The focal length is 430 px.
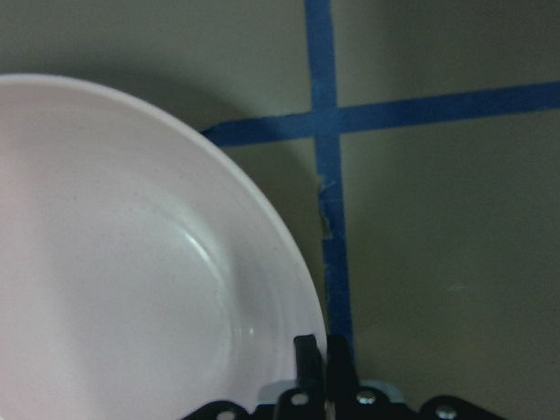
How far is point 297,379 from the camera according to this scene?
0.128 m

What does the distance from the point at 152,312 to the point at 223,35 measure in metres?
0.112

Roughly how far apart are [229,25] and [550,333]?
183mm

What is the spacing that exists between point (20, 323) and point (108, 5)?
0.431 feet

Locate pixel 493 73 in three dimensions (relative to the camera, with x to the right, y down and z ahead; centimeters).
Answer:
(8.0, -5.1, 15.8)

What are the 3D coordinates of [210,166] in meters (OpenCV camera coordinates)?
(-0.025, -0.015, 0.152)

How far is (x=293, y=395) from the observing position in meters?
0.114

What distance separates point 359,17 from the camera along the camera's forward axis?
156 mm

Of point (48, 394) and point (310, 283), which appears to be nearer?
point (310, 283)

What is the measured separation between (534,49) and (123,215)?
16.6 centimetres

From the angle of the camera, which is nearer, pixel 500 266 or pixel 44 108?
pixel 44 108

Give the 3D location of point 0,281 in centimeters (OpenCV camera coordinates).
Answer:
(-11.2, 2.9, 17.2)

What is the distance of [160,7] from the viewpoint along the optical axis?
0.159 meters

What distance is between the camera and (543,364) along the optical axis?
0.184 m

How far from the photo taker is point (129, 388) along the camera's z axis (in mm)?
180

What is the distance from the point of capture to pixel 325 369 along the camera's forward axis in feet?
0.448

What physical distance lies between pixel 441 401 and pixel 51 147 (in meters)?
0.151

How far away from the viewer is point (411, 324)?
18.3 cm

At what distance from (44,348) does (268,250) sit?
105 millimetres

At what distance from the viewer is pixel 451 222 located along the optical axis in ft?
0.565
